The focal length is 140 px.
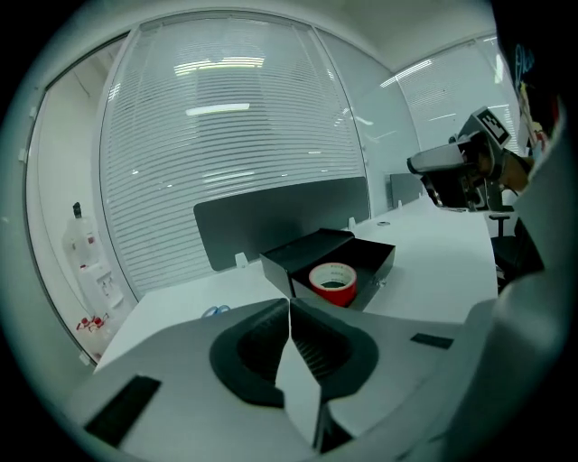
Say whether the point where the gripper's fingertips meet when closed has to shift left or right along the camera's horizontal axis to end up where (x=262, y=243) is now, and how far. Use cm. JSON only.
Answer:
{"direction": "left", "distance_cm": 9.2}

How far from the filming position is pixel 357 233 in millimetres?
540

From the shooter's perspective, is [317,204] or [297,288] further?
[317,204]

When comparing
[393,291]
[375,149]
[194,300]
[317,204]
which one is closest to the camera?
[393,291]

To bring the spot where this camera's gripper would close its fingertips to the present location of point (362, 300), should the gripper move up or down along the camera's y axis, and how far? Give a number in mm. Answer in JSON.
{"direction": "down", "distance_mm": 56}

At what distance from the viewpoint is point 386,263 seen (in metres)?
0.232

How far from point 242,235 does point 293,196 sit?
225mm

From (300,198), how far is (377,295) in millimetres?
384

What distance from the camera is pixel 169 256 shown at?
358 mm

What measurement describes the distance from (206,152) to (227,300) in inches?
17.36

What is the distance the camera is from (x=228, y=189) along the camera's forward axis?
1.364ft

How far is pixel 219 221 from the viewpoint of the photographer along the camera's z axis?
39.2 centimetres

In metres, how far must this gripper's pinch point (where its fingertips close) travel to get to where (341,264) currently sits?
0.179

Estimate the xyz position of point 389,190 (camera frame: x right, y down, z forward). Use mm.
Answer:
(688, -260, 769)

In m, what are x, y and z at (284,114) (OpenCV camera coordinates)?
(-0.012, -0.465, 0.451)

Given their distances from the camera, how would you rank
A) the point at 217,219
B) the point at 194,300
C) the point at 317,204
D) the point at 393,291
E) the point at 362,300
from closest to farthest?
the point at 362,300 → the point at 393,291 → the point at 194,300 → the point at 217,219 → the point at 317,204

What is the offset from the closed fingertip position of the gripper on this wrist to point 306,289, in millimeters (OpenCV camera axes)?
(24, 44, 99)

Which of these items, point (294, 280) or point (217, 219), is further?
point (217, 219)

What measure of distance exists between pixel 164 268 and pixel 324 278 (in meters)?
0.492

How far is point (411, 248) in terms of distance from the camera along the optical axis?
0.321 metres

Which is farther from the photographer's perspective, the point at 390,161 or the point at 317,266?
the point at 390,161

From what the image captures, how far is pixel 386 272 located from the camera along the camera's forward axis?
0.243 m

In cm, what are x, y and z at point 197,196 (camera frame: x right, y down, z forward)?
(-28.2, -10.5, 37.8)

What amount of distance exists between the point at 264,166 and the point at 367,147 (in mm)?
616

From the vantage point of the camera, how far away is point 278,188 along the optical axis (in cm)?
45.1

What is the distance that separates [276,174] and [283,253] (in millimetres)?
297

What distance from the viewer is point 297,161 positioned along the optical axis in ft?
1.656
